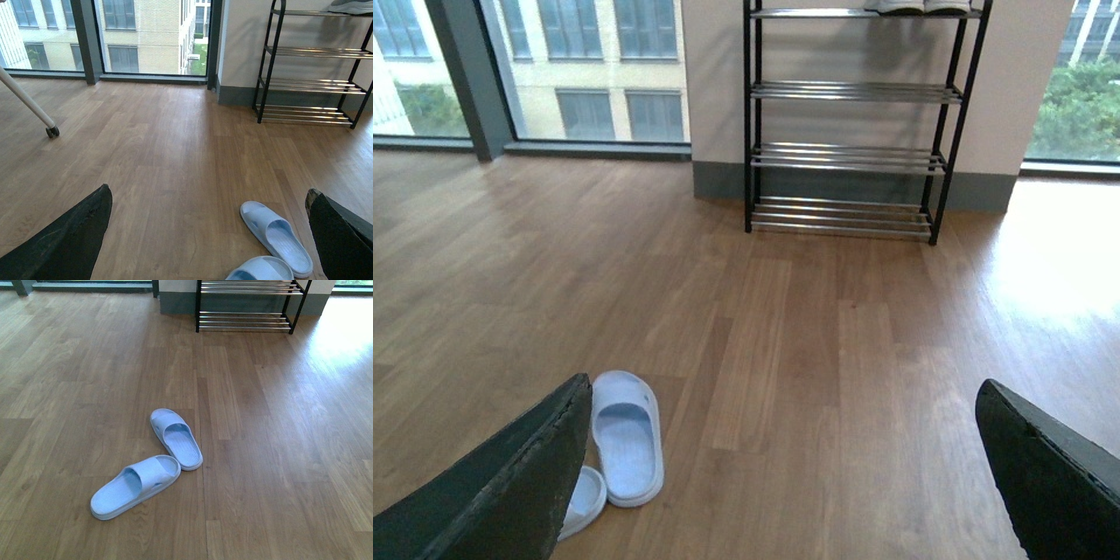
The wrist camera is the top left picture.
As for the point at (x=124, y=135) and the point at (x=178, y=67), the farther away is the point at (x=178, y=67).
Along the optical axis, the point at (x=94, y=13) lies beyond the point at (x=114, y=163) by 73 cm.
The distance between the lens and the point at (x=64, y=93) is 153 cm.
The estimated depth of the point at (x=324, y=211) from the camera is 9 cm.
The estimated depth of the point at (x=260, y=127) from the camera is 117 cm.
